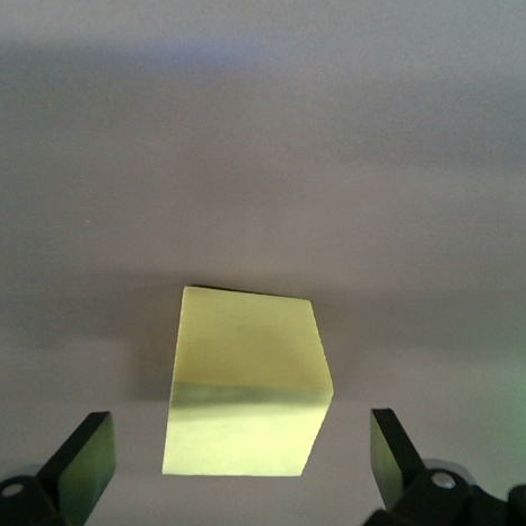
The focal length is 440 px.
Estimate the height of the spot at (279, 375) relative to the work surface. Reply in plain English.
Its height is 5.8 cm.
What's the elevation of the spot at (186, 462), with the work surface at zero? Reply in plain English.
It's 6.7 cm up.
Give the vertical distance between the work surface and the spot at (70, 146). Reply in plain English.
Its height is 0.0 cm.
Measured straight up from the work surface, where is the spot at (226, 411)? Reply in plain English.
Its height is 6.6 cm.
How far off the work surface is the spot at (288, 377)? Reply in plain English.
Its height is 5.9 cm.
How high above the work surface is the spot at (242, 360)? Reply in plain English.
It's 5.2 cm up.
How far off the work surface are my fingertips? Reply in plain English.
The drop is 6.4 cm.
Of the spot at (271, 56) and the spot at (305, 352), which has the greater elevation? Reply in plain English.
The spot at (305, 352) is higher.
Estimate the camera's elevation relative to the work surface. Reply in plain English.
The camera is at 17.0 cm.
